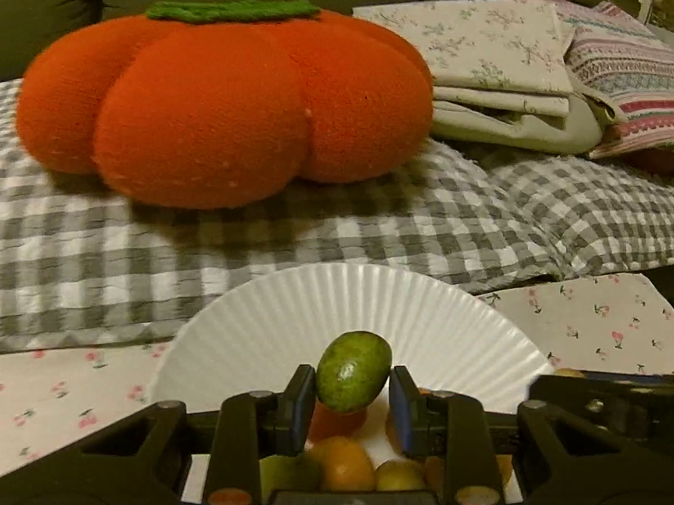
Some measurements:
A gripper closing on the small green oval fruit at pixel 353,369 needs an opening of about 2.5cm.
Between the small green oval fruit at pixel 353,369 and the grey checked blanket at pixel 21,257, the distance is 22.1cm.
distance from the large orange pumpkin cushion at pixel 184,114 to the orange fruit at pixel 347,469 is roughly 19.0cm
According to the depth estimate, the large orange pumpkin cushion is 19.7cm from the camera.
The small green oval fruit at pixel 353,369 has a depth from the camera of 14.5cm.
